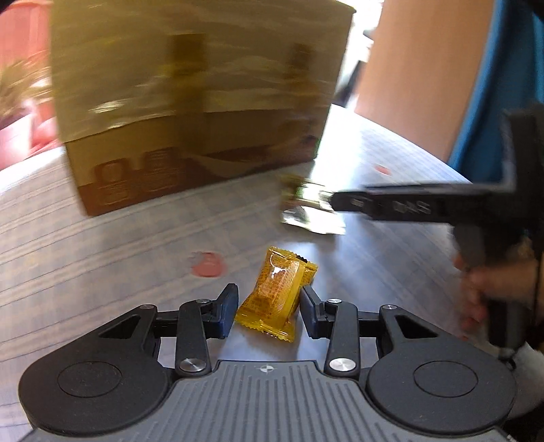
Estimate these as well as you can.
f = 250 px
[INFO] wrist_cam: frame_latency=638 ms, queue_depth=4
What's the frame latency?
The frame latency is 638 ms.
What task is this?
Picking up small packets
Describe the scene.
A wooden table is seen from a wrist or hand-held camera, with black gripper fingers reaching in from the bottom. A brown box stands at the back, and small shiny packets and round red marks are on the table. Another black gripper-like device comes in from the right.
Tell me if the orange snack packet at (x=276, y=294) is nearer to the camera than 30 cm. Return JSON.
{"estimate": true}
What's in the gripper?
A small shiny orange packet
the depth at the point at (x=386, y=167)? Give it in cm. Return JSON.
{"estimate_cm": 36.4}
